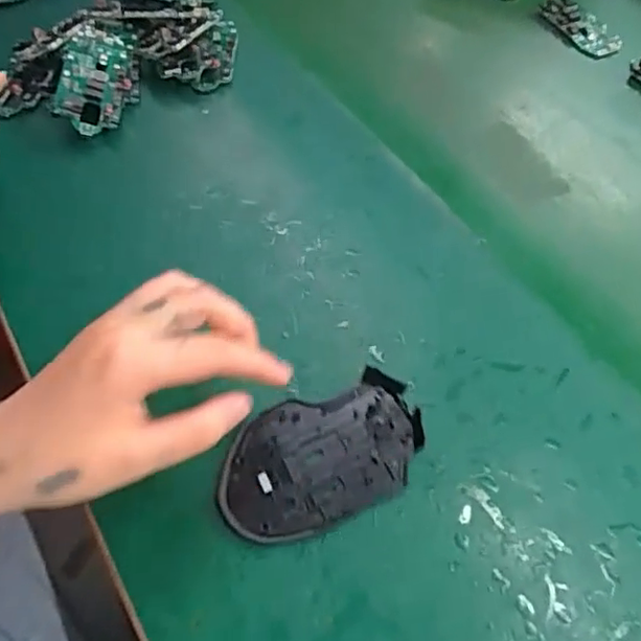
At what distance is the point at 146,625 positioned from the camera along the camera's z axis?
13.04 inches

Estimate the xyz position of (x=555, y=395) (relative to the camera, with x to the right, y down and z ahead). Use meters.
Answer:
(0.145, 0.046, 0.372)

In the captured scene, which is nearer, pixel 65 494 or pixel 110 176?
pixel 65 494

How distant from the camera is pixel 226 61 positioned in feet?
1.741

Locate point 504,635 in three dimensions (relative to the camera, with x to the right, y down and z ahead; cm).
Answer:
(9.2, 15.4, 31.4)

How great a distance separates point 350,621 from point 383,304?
0.610ft

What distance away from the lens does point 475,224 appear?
445 mm

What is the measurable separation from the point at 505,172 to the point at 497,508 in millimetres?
272

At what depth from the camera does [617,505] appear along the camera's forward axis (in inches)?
13.28

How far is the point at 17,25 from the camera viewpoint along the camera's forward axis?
2.012ft

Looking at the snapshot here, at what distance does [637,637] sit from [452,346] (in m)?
0.178

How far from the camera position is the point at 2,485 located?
0.970ft

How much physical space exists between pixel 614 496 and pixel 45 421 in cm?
29.4

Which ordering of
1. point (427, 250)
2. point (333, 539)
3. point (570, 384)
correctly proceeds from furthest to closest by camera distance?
1. point (427, 250)
2. point (570, 384)
3. point (333, 539)

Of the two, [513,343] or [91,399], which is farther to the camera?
[513,343]

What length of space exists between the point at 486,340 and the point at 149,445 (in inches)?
8.37

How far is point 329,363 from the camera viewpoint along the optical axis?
1.284 ft

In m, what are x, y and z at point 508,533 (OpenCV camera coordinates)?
(0.102, 0.114, 0.336)

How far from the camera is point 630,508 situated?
337mm

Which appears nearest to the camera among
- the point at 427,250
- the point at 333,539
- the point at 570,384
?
the point at 333,539

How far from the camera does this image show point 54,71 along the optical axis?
0.528 metres

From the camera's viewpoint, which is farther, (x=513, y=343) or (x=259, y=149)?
(x=259, y=149)

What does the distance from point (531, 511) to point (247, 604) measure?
0.156m
